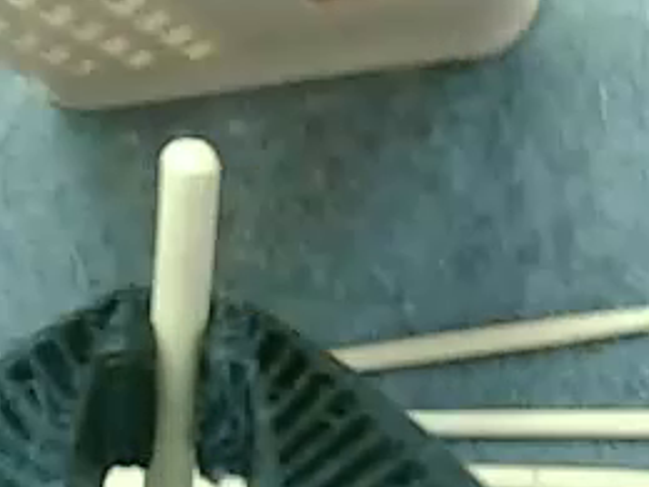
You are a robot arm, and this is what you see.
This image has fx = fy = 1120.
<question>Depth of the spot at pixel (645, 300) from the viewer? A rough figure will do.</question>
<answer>28 centimeters.</answer>
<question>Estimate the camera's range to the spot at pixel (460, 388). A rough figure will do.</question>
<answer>29 centimeters.</answer>
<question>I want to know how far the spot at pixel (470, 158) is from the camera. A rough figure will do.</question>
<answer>29 centimeters.</answer>
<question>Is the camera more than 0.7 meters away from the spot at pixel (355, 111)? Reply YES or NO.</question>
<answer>NO.</answer>
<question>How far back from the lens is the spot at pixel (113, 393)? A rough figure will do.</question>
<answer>12 centimeters.</answer>
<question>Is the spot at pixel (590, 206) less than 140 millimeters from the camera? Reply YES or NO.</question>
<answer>NO.</answer>
